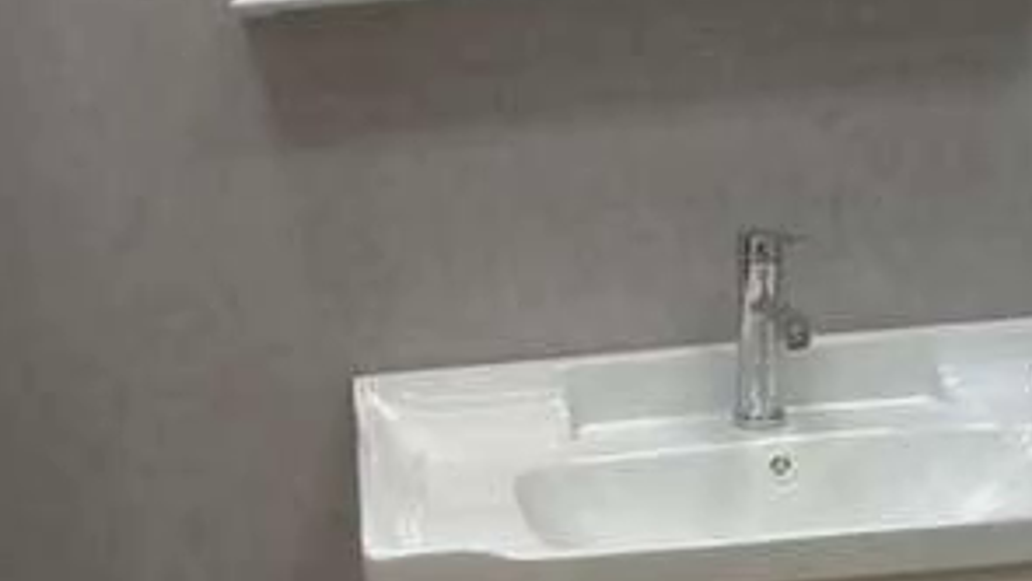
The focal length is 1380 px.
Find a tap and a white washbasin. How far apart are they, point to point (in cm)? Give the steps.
Tap: pixel (778, 330), depth ≈ 132.2 cm
White washbasin: pixel (557, 477), depth ≈ 129.9 cm
Difference across the image ≈ 25.7 cm
Depth difference = 132.2 − 129.9 = 2.3 cm
Distance = √(difference across the image² + depth difference²) = √(25.7² + 2.3²) = 25.8 cm
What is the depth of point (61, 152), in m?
1.378
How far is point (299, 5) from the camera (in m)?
1.227
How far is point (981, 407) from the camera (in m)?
1.343
